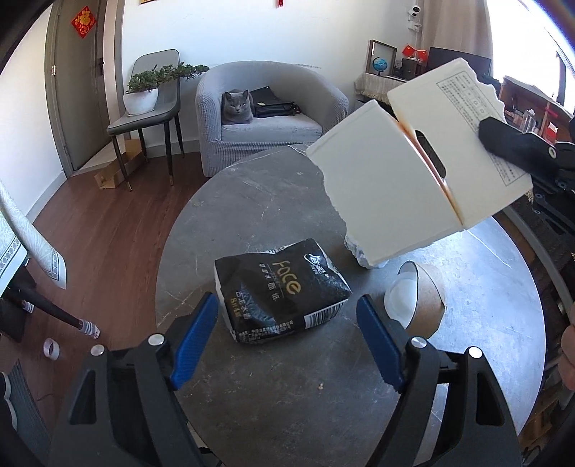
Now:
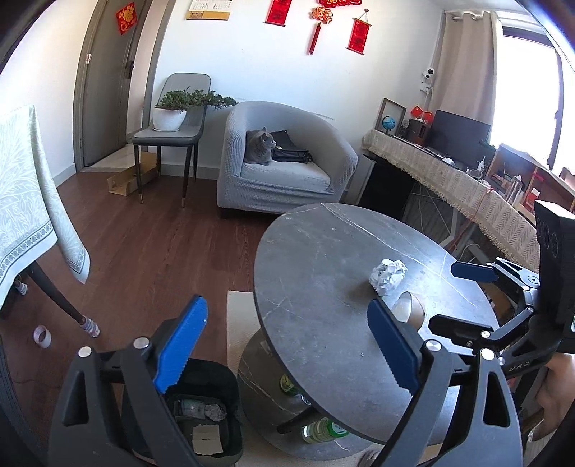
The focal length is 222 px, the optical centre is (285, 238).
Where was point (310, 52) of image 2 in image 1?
[279, 5]
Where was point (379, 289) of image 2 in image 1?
[360, 259]
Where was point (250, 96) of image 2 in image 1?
[226, 60]
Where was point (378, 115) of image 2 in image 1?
[367, 58]
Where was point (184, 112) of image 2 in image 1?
[155, 90]
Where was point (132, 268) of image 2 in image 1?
[124, 260]
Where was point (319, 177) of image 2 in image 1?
[308, 127]
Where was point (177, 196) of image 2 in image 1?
[166, 176]
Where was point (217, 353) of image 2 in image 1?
hidden
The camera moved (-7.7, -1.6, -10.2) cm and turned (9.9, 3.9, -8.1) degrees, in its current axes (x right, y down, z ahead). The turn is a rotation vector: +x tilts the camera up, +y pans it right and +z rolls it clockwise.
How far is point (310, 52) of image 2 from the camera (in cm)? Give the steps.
Match in image 1: (279, 5)
Lens distortion: too large to triangulate
Depth by eye ≈ 115.6 cm
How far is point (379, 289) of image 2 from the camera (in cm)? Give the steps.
Match in image 1: (360, 259)
Lens distortion: too large to triangulate
Depth by eye ≈ 24.7 cm
